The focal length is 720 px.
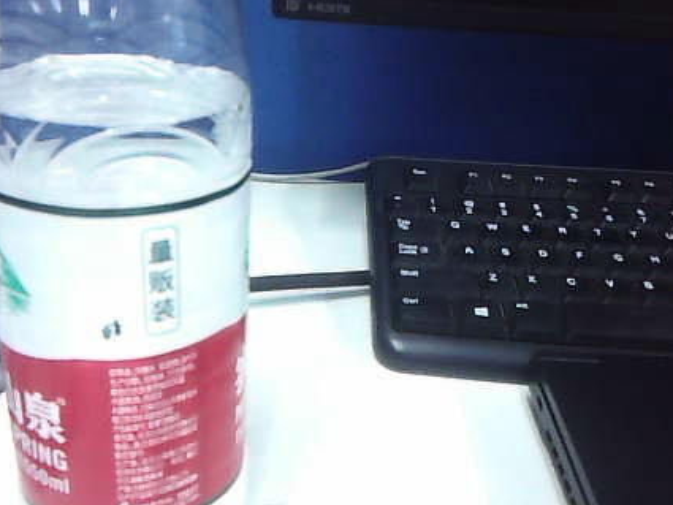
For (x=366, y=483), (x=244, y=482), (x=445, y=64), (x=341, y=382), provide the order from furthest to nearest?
(x=445, y=64)
(x=341, y=382)
(x=366, y=483)
(x=244, y=482)

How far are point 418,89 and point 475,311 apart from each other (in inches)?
8.57

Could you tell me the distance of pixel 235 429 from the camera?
201 mm

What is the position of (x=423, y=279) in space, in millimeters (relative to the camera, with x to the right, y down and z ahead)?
(41, 13, 341)

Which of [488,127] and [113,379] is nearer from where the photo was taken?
[113,379]

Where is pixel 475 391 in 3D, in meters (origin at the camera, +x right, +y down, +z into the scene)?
(0.060, 0.060, 0.309)

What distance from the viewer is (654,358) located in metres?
0.291

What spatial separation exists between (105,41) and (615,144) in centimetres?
44.0

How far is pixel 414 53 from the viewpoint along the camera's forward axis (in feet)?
1.578

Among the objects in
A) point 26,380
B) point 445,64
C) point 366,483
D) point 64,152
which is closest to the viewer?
point 64,152

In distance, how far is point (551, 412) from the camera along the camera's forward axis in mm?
267

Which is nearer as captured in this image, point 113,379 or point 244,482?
point 113,379

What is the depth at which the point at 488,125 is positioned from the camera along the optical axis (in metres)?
0.506

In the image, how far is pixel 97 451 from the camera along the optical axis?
17.8 cm

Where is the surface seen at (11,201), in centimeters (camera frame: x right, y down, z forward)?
(-6.9, -1.1, 15.4)

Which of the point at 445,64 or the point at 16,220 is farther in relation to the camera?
the point at 445,64

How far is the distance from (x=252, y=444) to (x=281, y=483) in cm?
2.3

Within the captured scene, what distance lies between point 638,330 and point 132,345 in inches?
9.49

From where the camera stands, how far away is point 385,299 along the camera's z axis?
0.334 metres

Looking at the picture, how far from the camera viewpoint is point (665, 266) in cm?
35.8

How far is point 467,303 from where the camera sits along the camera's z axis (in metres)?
0.330

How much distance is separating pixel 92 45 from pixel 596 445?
202 mm

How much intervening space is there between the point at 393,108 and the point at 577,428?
0.300 meters
